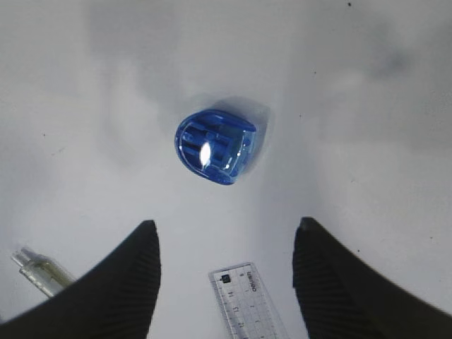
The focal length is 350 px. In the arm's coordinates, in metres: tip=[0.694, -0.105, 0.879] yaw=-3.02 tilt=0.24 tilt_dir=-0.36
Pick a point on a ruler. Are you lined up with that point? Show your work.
Ruler: at (248, 311)
Spot straight below the gripper: (249, 164)
Offset right in the picture ≈ 0.002 m
Offset up in the picture ≈ -0.097 m
Picture right, in the arm's axes = (cos(yaw), sin(yaw)) = (cos(-3.02), sin(-3.02)) = (-0.993, -0.121)
Picture up, in the arm's axes = (-sin(yaw), cos(yaw)) = (0.121, -0.993)
Move = offset right × picture right + offset up × picture up = 0.002 × (-0.993, -0.121) + (-0.097) × (0.121, -0.993) = (-0.014, 0.096) m
Goal = tip + move = (0.694, -0.105) + (-0.014, 0.096) = (0.680, -0.009) m
Distance to move = √((-0.014)² + 0.096²) = 0.097 m
Lined up (within 0.02 m)? 0.097 ≥ 0.02, so no
